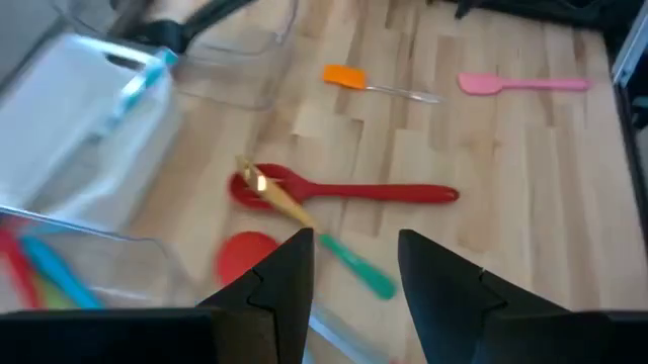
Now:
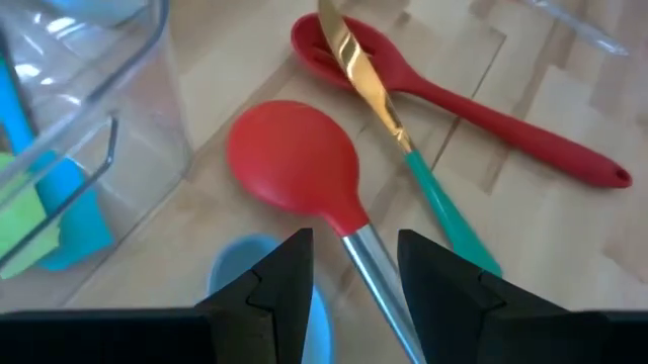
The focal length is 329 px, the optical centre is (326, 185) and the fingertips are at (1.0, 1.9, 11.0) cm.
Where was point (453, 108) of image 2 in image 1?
[339, 194]
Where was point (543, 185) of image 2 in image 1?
[409, 217]
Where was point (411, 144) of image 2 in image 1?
[320, 230]
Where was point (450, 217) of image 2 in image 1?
[356, 266]
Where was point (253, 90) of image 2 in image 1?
[216, 233]
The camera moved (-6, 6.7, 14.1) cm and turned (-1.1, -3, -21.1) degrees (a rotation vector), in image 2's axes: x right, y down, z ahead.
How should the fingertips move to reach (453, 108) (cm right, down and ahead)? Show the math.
Match in image 1: (339, 194)
Lens distortion: small
With the camera's turn undone = (339, 194) rotated by (1.1, 3, 21.1) degrees = (353, 195)
Disparity in x = 353 - 453 = -100 px
Pixels from centre = 353 - 326 = 27 px
Depth = (focal length * move right - pixels from centre * move ahead) / disparity = (329 * (-6) - 27 * 14.1) / (-100) = (-1974 - 380.7) / (-100) = -2354.7 / (-100) = 23.5 cm
Right of the camera = (x - centre x) * depth / focal length = (453 - 326) * 23.5 / 329 = 9.1 cm
Down from the camera = (y - centre y) * depth / focal length = (108 - 185) * 23.5 / 329 = -5.5 cm
From the fingertips = (right, down, depth) - fingertips = (9.1, -5.5, 23.5) - (1.0, 1.9, 11.0) = (8.1, -7.4, 12.5) cm
Would closing now pinch that exact spot? no
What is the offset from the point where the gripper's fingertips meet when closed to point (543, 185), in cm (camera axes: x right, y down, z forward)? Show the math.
Match in image 1: (409, 217)
Lens distortion: small
With the camera's turn undone = (409, 217) rotated by (1.1, 3, 21.1) degrees = (411, 242)
Disparity in x = 411 - 543 = -132 px
Pixels from centre = 411 - 326 = 85 px
Depth = (focal length * move right - pixels from centre * move ahead) / disparity = (329 * (-6) - 85 * 14.1) / (-132) = (-1974 - 1198.5) / (-132) = -3172.5 / (-132) = 24.0 cm
Right of the camera ≈ 16.0 cm
Down from the camera ≈ 0.0 cm
From the fingertips = (right, down, depth) - fingertips = (16.0, 0.0, 24.0) - (1.0, 1.9, 11.0) = (15.0, -1.9, 13.0) cm
Would closing now pinch that exact spot? no
